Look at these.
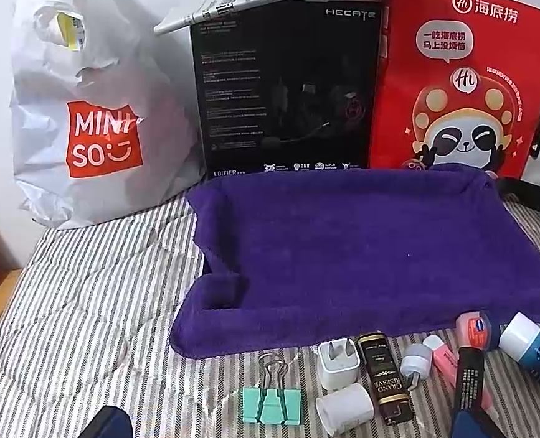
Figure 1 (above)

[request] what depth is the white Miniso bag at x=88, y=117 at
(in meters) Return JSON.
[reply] {"estimate_m": 0.36}
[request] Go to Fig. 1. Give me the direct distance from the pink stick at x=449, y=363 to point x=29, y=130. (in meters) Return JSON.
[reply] {"estimate_m": 0.48}
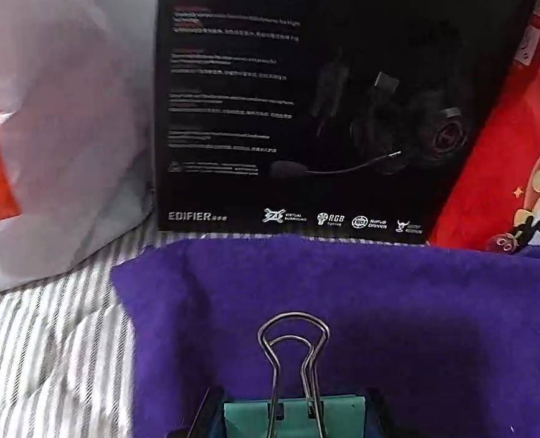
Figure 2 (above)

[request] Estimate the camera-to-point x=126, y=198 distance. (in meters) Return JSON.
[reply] {"estimate_m": 0.24}
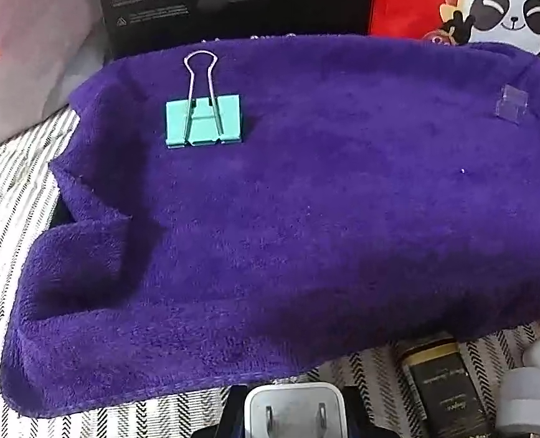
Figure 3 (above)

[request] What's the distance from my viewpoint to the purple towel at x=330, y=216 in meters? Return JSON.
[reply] {"estimate_m": 0.17}
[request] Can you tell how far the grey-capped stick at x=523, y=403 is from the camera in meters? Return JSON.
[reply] {"estimate_m": 0.09}
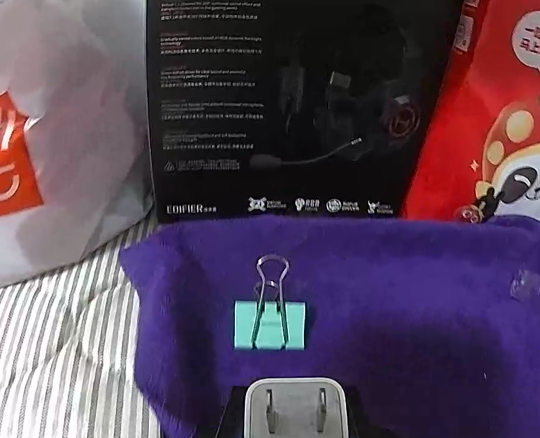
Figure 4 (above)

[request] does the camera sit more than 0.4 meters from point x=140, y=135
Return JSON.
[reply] {"estimate": false}
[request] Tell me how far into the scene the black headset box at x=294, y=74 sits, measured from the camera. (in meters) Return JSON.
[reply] {"estimate_m": 0.24}
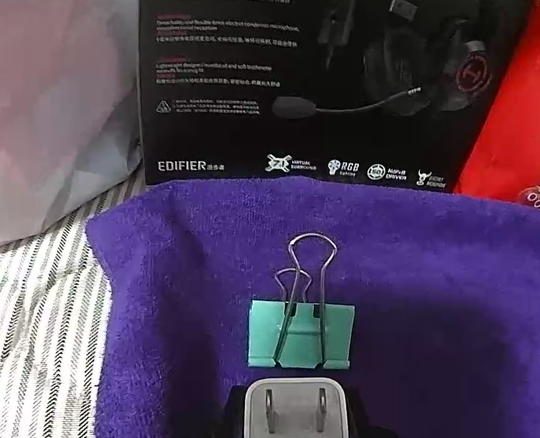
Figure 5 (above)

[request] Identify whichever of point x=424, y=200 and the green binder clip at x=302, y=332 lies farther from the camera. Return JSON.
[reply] {"estimate": "point x=424, y=200"}
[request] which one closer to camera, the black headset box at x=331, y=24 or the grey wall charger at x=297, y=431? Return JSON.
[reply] {"estimate": "grey wall charger"}
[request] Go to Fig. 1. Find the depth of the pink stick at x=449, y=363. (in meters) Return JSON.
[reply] {"estimate_m": 0.25}
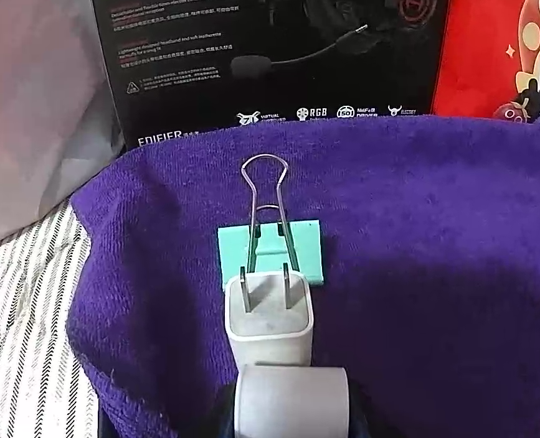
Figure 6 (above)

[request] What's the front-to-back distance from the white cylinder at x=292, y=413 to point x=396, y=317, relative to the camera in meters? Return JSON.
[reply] {"estimate_m": 0.05}
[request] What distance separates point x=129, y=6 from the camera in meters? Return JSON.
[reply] {"estimate_m": 0.18}
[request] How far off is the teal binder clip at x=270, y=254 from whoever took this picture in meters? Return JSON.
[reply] {"estimate_m": 0.15}
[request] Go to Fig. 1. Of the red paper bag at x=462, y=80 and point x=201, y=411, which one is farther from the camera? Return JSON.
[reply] {"estimate": "red paper bag at x=462, y=80"}
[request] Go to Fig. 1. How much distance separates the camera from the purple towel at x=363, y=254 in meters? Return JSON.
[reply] {"estimate_m": 0.37}
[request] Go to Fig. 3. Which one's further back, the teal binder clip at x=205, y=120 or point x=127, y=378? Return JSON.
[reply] {"estimate": "teal binder clip at x=205, y=120"}
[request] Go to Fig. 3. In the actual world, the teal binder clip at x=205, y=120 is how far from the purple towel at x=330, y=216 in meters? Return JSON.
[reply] {"estimate_m": 0.09}
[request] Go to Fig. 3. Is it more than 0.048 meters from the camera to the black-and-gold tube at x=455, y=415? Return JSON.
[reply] {"estimate": true}
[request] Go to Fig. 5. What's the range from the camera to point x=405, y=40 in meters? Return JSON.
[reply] {"estimate_m": 0.18}
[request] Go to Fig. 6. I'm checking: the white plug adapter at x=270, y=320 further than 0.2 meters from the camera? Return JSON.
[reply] {"estimate": false}
